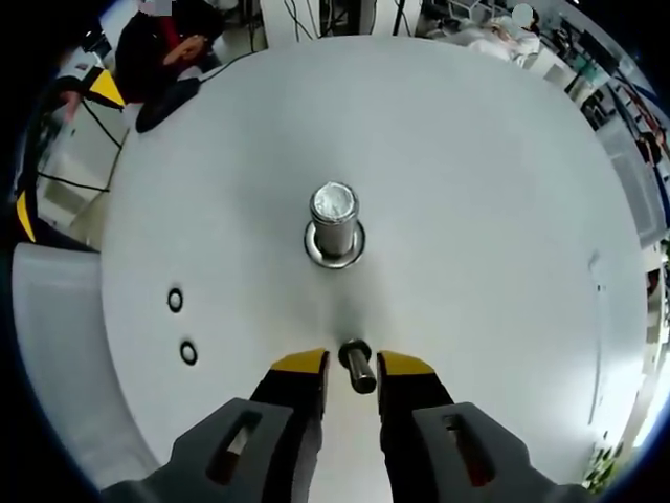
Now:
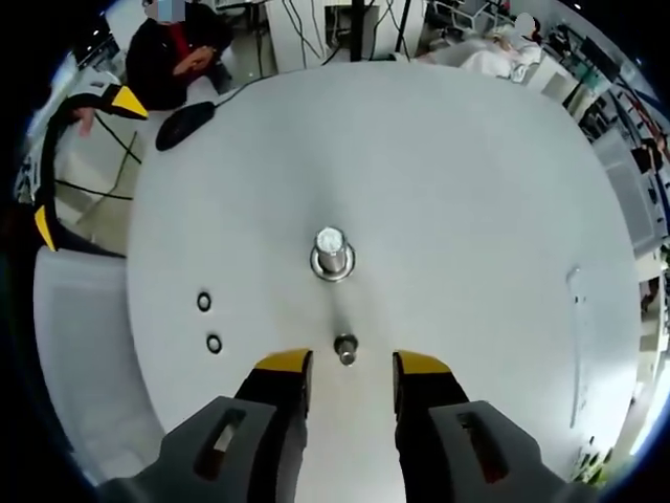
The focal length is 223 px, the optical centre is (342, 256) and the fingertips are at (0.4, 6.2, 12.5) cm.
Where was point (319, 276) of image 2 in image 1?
[318, 263]
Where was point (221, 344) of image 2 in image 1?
[196, 354]
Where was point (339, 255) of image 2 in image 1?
[345, 229]
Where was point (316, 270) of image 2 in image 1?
[314, 256]
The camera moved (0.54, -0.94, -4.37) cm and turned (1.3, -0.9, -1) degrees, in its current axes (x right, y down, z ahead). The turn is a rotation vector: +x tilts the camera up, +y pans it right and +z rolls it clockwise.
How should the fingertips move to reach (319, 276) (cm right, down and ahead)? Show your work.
Match in image 1: (318, 263)
Lens distortion: small
With the camera's turn undone = (318, 263) rotated by (-1.3, 0.9, 1) degrees = (321, 268)
Parallax in y = 268 − 276 = -8 px, too small to triangulate
Depth ≈ 17.1 cm
Right of the camera = (x − centre x) × depth ÷ focal length = (319 − 342) × 17.1 ÷ 223 = -1.8 cm
Down from the camera = (y − centre y) × depth ÷ focal length = (276 − 256) × 17.1 ÷ 223 = 1.5 cm
Offset = (right, down, depth) − fingertips = (-1.8, 1.5, 17.1) − (0.4, 6.2, 12.5) = (-2.2, -4.7, 4.6) cm
If I closed now, would that point be between the fingertips? no
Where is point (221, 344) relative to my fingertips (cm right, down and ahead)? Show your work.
Match in image 1: (196, 354)
Lens distortion: too large to triangulate
Depth ≈ 17.0 cm
Right of the camera ≈ -11.1 cm
Down from the camera ≈ 8.1 cm
Offset = (right, down, depth) − fingertips = (-11.1, 8.1, 17.0) − (0.4, 6.2, 12.5) = (-11.5, 1.9, 4.5) cm
If I closed now, would that point be between the fingertips? no
